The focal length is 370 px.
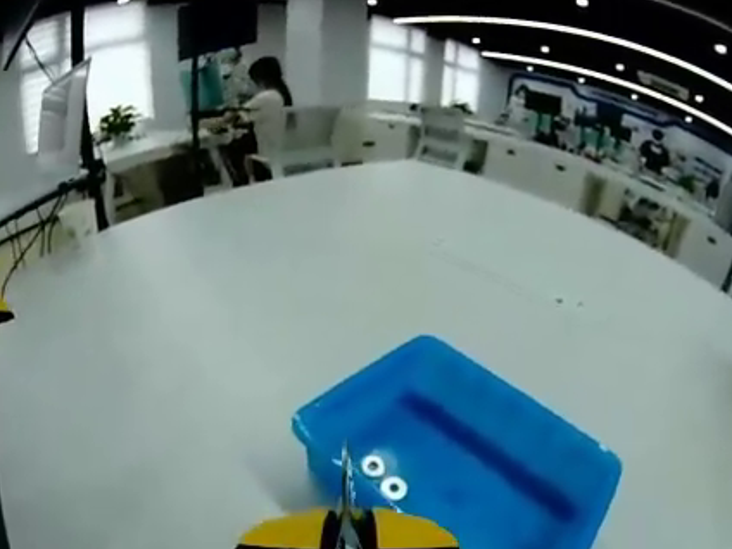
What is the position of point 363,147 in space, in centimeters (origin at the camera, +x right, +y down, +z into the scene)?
(-1.5, -127.7, 351.2)

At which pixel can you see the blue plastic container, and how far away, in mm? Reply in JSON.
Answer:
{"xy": [498, 470], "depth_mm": 208}

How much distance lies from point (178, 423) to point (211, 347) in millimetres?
88

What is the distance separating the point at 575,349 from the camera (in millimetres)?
338

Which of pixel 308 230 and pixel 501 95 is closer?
pixel 308 230

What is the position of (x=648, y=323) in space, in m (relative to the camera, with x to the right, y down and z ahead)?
(0.399, 0.050, 0.400)

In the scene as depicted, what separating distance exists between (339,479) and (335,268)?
30.1cm

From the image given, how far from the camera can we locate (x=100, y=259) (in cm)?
45.7

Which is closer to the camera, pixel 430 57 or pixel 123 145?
pixel 123 145

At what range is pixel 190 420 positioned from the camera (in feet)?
0.76

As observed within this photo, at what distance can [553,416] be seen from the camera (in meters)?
0.19

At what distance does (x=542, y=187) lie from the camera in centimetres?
233.8

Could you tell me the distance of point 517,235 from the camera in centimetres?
61.5

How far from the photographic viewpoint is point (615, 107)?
3840 millimetres

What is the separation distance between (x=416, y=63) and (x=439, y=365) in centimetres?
611.6

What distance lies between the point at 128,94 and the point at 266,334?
4243 mm

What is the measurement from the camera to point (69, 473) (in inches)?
6.55

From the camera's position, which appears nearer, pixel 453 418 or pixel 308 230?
pixel 453 418
